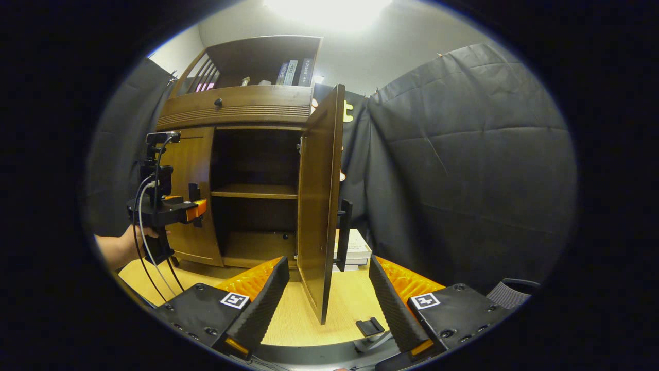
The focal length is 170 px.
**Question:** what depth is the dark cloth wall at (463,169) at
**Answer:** 54.9 centimetres.

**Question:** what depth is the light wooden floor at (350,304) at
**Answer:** 42.9 centimetres.

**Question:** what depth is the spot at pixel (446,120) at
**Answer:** 60.1 centimetres.

